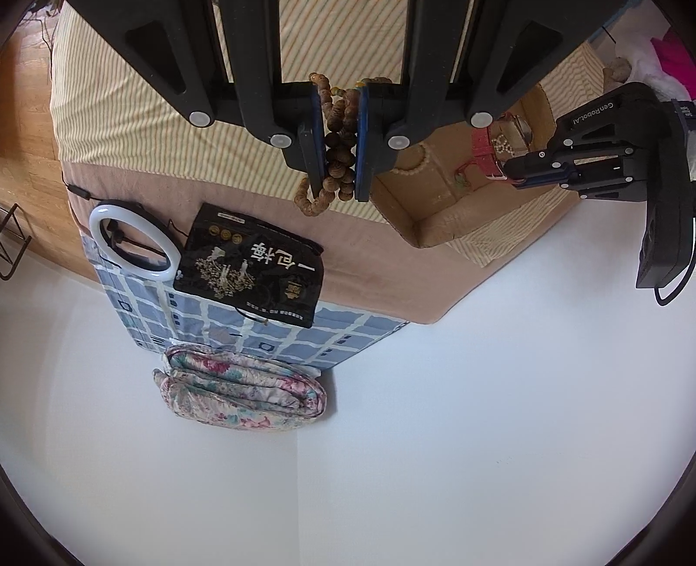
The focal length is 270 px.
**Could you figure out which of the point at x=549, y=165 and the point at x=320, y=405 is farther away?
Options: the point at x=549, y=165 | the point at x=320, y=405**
the point at x=320, y=405

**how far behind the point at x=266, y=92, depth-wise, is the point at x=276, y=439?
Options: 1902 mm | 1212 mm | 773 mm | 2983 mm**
1212 mm

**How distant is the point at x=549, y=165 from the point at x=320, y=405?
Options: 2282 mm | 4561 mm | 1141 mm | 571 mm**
1141 mm

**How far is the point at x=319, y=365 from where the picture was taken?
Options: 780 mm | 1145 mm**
1145 mm

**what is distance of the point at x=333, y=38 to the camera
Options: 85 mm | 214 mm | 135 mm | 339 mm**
214 mm

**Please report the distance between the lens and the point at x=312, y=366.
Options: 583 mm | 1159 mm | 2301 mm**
1159 mm

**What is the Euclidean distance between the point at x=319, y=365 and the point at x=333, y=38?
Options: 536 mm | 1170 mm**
1170 mm

